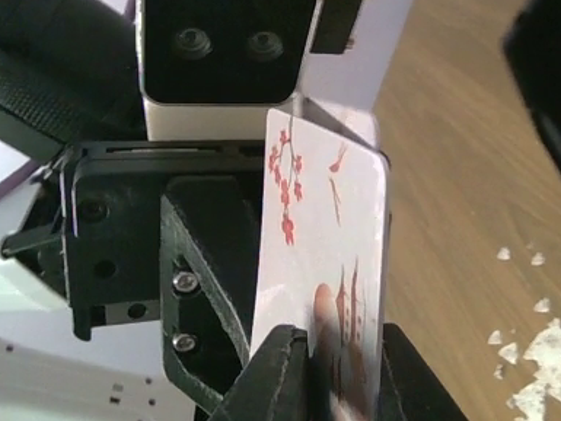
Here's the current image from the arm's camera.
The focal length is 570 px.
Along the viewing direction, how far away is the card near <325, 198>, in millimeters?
88 millimeters
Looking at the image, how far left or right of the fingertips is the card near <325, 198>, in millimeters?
Left: 2 millimeters
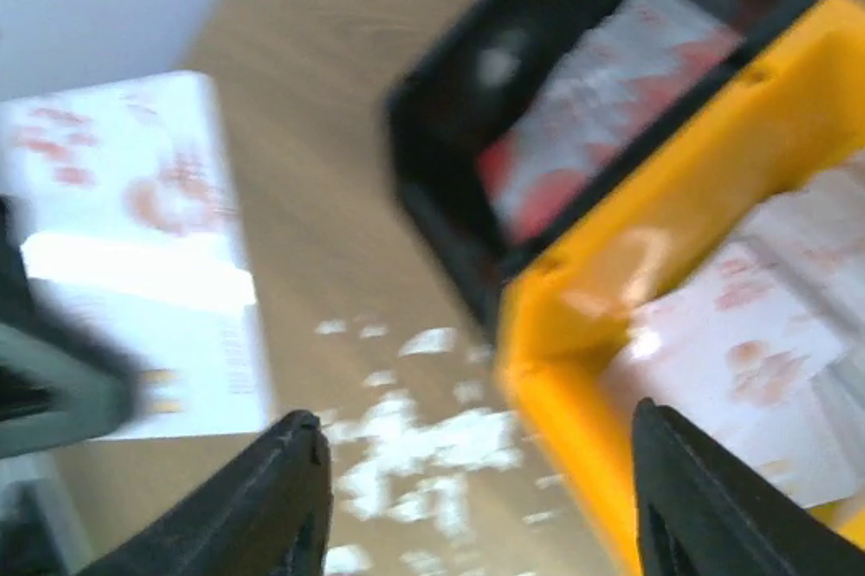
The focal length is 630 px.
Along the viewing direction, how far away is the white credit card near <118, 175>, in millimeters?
144 millimeters
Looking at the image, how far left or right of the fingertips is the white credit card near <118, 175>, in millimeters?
Left: 83 millimeters
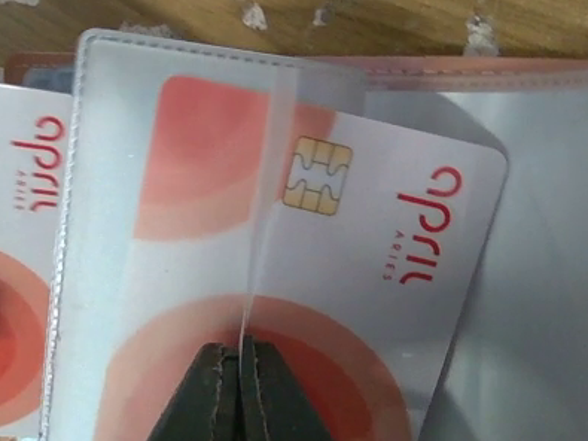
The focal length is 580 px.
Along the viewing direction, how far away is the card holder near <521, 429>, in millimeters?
105 millimeters
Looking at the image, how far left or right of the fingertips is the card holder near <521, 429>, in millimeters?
Right: 51 millimeters
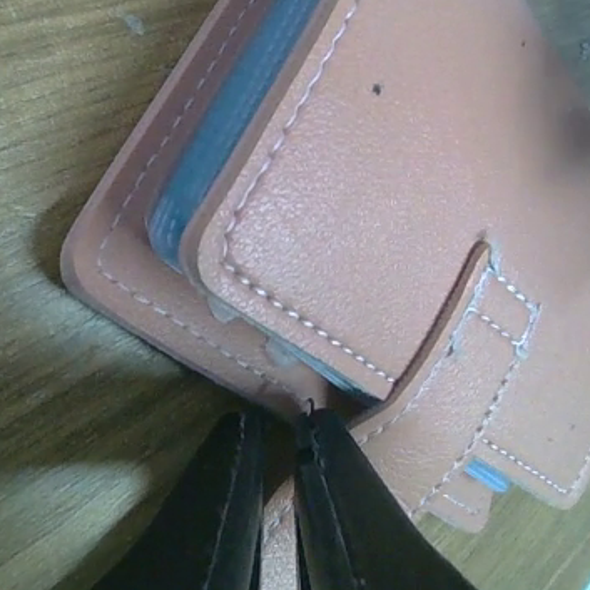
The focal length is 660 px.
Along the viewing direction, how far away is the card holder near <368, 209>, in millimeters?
81 millimeters
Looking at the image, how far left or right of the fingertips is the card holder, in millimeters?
Right: 11 millimeters
